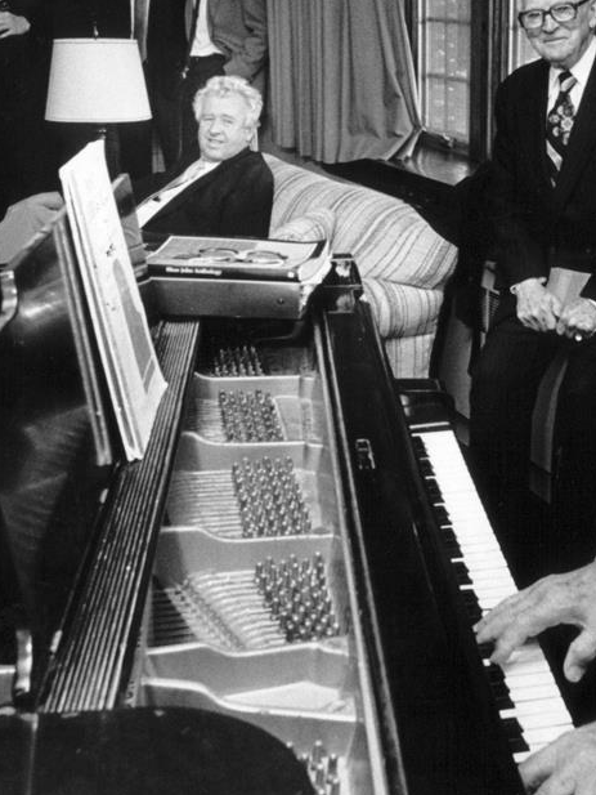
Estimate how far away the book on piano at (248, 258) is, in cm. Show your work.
Edge pixels: (147, 255), (326, 262)
Real span ≈ 36.2 cm
Apparent span = sqrt((326 - 147)^2 + (262 - 255)^2) = 179 px
Focal length ≈ 1140 px
Distance from the camera = focal length * real span / apparent span = 1140 * 36.2 / 179 = 230.5 cm
